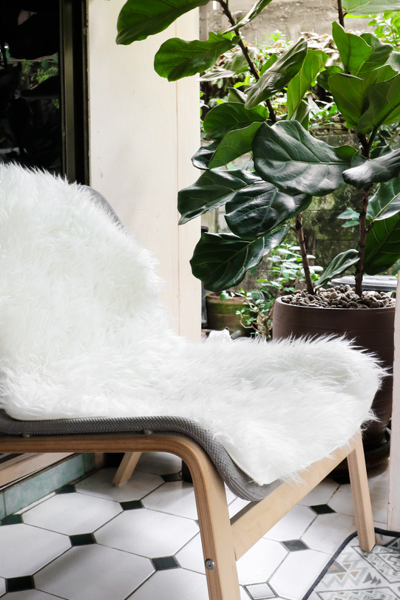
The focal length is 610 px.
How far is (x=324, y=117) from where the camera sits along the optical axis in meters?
3.57

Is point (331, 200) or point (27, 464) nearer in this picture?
point (27, 464)

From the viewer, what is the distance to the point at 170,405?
1110mm

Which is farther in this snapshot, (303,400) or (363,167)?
(363,167)

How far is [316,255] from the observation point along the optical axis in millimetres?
4095

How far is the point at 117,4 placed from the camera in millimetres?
1872

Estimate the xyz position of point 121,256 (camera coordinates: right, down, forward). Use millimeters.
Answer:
(-192, -106, 1488)

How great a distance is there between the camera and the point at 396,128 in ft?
6.51

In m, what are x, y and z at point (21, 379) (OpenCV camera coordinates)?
(-0.33, 0.15, 1.14)

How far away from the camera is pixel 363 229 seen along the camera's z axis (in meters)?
1.83

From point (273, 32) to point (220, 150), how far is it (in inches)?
129

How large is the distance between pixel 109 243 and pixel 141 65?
32.6 inches

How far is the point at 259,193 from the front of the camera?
1627 mm

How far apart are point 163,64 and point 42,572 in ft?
4.61

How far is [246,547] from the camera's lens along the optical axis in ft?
3.16

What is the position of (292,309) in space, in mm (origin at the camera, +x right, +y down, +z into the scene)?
(274, 27, 1837)

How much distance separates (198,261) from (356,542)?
0.83m

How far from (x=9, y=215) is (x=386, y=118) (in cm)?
100

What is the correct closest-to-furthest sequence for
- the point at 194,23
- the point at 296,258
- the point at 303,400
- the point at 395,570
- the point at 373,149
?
the point at 303,400 < the point at 395,570 < the point at 373,149 < the point at 194,23 < the point at 296,258

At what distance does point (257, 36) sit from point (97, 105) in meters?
3.38

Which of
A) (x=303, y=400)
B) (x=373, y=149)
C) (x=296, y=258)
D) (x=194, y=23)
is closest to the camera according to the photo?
(x=303, y=400)

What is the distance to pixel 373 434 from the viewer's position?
1911 mm

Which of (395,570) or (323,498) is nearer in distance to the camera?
(395,570)
